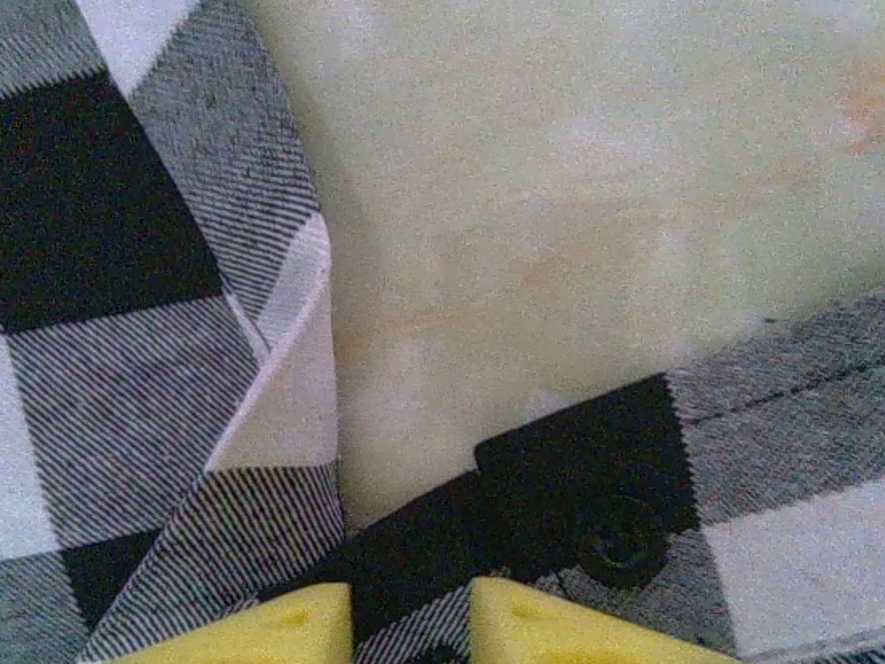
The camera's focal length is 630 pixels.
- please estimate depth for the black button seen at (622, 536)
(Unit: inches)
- 3.6 in.
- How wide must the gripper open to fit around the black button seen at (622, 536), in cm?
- 1.3 cm.
